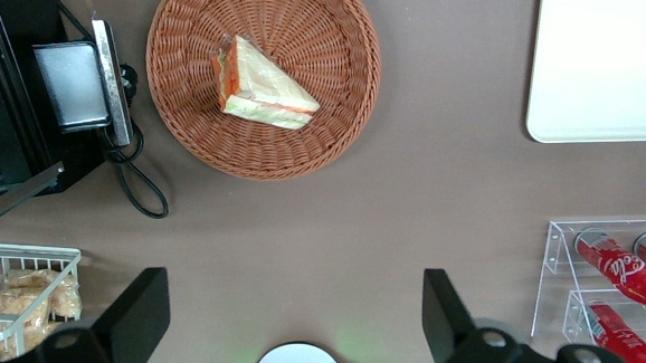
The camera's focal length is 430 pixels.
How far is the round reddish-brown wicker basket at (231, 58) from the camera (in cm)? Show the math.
True size ≈ 28.6 cm
Opposite edges: (148, 49), (379, 76)
Size in the image = √((379 - 148)² + (76 - 49)²) = 233 px
Distance from the camera = focal length × true size / size in the image = 430 × 28.6 / 233 = 52.8 cm
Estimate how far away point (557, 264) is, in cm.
70.0
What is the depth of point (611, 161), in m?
0.652
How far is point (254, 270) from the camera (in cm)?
68.7
